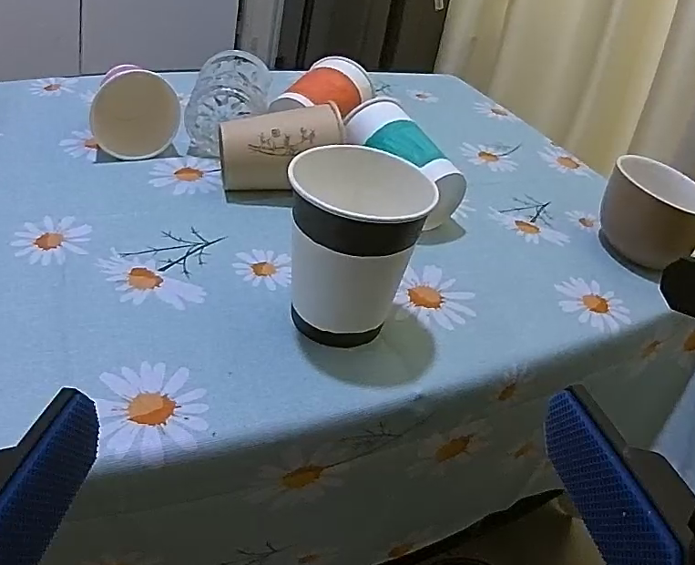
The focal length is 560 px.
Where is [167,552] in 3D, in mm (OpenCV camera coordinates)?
(-99, 154, 280)

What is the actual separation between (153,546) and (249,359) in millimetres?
118

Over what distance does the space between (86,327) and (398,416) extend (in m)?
0.173

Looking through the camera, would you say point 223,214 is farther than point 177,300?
Yes

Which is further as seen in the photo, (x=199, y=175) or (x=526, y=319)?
(x=199, y=175)

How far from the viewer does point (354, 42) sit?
1319mm

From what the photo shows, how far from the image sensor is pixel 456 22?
135.0cm

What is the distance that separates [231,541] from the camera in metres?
0.302

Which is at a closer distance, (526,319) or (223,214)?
(526,319)

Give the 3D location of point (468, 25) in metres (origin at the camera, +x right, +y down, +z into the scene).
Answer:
(0.317, -0.654, 1.316)

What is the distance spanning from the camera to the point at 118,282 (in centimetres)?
31.4

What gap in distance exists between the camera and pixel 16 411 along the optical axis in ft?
0.746

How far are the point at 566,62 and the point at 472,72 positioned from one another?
1.013ft

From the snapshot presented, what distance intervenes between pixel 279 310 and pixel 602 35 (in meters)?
1.044

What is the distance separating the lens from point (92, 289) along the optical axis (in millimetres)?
305

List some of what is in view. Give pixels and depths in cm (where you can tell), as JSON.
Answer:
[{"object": "blue daisy cloth", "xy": [5, 284], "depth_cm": 28.9}, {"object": "clear glass", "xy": [228, 97]}, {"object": "beige mug", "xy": [660, 211], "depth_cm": 39.1}]

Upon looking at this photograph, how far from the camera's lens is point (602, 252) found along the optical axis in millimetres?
445

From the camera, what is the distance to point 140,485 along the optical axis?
0.232 m
